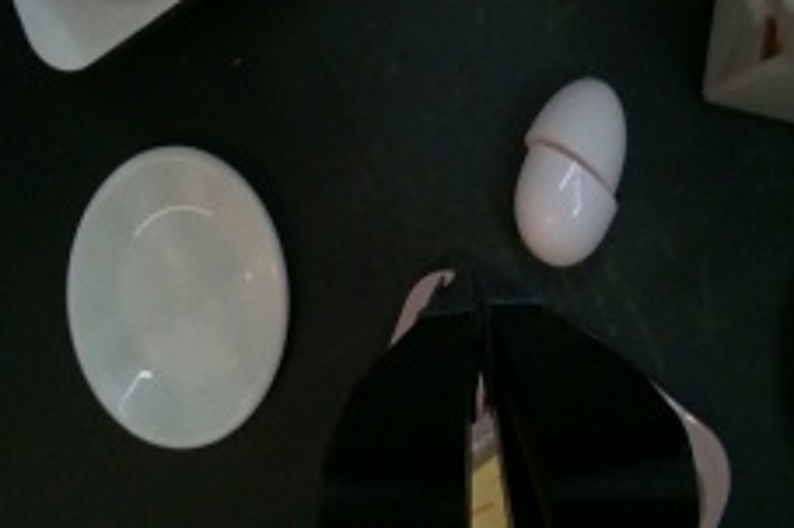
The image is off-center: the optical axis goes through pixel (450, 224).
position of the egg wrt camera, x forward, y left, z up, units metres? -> (0.215, -0.047, 0.017)
